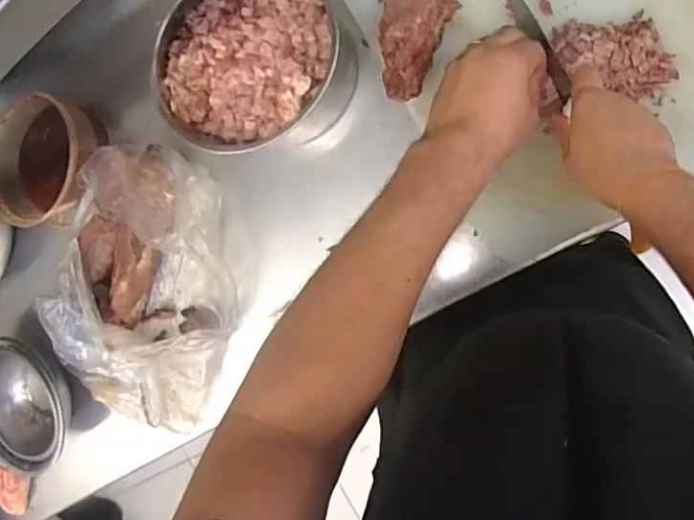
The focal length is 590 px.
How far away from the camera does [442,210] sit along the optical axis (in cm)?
41.4

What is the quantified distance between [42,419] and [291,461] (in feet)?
1.704

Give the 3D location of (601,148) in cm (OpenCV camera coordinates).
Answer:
(18.3, -8.7, 40.2)

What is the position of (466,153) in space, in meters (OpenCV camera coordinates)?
(0.086, -0.080, 0.426)

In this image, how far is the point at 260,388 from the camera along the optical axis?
1.151 ft

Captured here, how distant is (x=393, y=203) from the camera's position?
41.8cm

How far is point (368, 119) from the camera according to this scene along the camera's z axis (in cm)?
57.9

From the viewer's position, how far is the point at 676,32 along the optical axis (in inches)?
18.61

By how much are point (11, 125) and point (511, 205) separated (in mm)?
570

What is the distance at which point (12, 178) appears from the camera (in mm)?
639

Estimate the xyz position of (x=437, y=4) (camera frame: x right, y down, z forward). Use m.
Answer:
(0.074, -0.237, 0.501)

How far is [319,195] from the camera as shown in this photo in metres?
0.593

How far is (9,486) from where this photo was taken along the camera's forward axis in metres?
0.699

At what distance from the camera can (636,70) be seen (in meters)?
0.478
